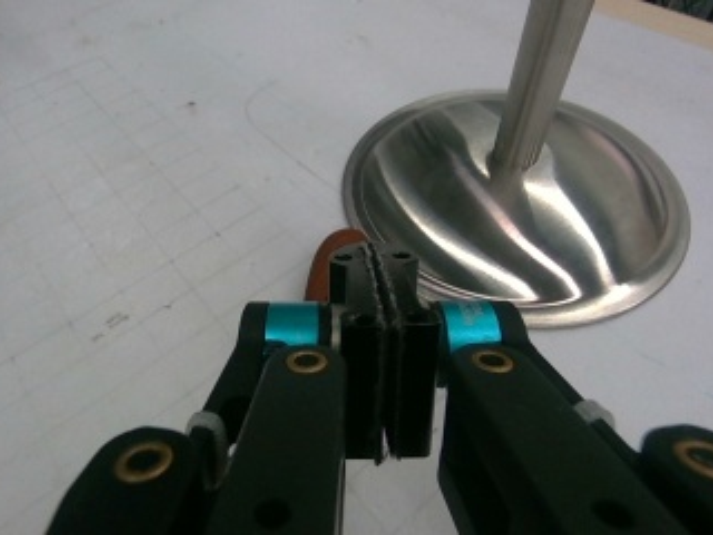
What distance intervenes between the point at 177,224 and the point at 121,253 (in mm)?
28

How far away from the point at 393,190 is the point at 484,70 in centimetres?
11.8

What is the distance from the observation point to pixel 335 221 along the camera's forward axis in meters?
0.218

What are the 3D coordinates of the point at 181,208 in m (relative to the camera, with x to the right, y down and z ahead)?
(-0.084, -0.028, 0.225)

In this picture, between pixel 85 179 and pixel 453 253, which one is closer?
pixel 453 253

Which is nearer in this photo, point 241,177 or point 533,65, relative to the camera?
point 533,65

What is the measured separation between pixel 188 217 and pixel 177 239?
0.014 m

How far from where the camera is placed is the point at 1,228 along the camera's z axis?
22.0cm

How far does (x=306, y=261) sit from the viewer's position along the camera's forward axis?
0.204 m

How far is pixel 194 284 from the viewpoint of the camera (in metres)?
0.198

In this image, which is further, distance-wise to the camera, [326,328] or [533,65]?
[533,65]

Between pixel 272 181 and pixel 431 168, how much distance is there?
7.6 centimetres

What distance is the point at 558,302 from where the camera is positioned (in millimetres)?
186

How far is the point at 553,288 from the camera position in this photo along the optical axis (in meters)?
0.189

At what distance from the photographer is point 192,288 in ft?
0.646

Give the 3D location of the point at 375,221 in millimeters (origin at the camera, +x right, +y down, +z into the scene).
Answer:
(8, -20, 213)

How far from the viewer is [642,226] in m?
0.203

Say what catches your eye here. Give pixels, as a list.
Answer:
- spoon (321, 268)
